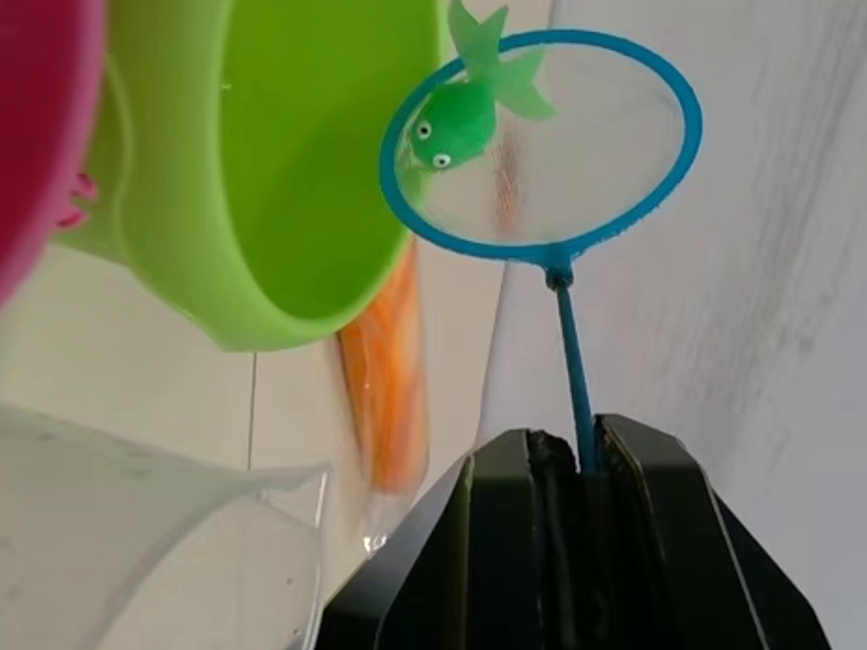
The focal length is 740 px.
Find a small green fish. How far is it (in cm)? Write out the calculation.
Pixel: (454, 126)
Opposite edges: (448, 82), (553, 115)
Size in the image = √((553 − 448)² + (115 − 82)²) = 110 px
Physical size ≈ 2.9 cm
Depth = focal length × physical size / size in the image = 740 × 2.9 / 110 = 19.5 cm
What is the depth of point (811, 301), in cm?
64.2
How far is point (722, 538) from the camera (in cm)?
6.6
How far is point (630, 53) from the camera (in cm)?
18.9
